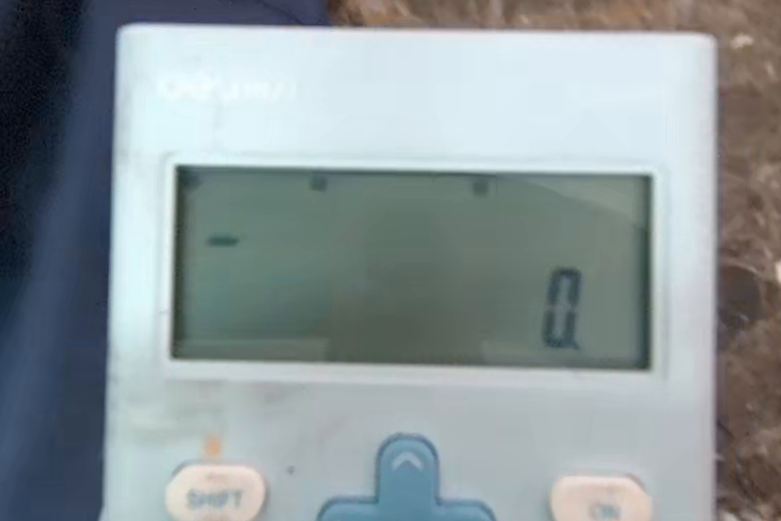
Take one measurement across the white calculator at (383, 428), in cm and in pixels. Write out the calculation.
Actual size ≈ 7.3 cm
Edges: (107, 427), (712, 430)
Size in the image = √((712 - 107)² + (430 - 427)²) = 605 px
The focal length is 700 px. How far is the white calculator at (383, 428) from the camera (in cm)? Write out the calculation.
Depth = focal length · actual size / size in the image = 700 · 7.3 / 605 = 8.4 cm
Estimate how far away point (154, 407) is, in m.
0.085
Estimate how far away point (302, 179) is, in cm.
8.6
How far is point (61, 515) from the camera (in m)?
0.129
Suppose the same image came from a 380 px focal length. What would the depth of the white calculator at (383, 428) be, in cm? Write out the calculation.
Depth = focal length · actual size / size in the image = 380 · 7.3 / 605 = 4.6 cm
